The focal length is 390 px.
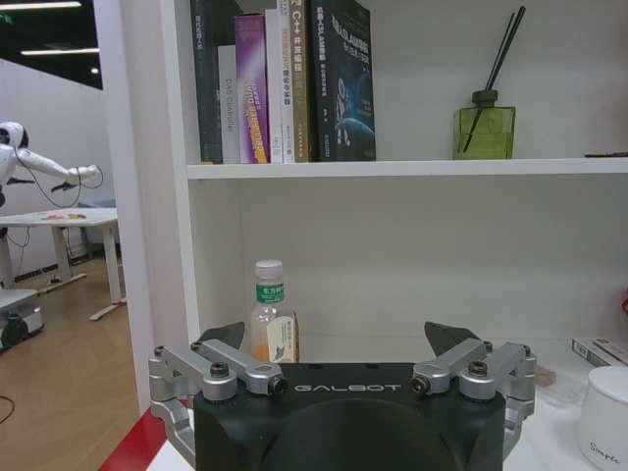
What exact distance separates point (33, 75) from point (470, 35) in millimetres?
4222

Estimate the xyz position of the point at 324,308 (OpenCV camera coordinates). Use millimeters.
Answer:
(16, 136, 781)

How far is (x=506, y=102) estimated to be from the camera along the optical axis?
675mm

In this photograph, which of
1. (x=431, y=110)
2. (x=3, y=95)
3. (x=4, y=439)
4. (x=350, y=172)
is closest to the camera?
(x=350, y=172)

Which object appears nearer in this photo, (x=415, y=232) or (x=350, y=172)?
(x=350, y=172)

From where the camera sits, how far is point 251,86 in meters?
0.54

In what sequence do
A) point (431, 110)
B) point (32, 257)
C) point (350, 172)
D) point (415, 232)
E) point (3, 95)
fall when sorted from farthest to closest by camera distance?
point (32, 257) > point (3, 95) > point (415, 232) > point (431, 110) > point (350, 172)

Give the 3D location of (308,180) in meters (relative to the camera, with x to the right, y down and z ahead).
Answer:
(-0.015, -0.117, 0.736)

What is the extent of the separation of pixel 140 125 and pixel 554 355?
887 millimetres

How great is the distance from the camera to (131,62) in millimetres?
729

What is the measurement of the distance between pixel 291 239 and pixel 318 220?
6.5cm

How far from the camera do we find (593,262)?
0.71 meters

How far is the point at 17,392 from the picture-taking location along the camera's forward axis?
1.98m

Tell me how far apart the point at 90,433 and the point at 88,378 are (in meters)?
0.52

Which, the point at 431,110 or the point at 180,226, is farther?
the point at 431,110

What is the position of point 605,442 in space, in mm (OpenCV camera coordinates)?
(315, 219, 419)

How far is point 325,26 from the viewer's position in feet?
1.67

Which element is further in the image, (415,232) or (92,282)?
(92,282)

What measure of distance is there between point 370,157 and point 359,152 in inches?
2.12

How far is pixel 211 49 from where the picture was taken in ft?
1.77

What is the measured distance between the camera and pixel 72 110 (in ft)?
14.96

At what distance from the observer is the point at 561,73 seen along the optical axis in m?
0.66

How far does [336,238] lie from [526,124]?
0.40 metres
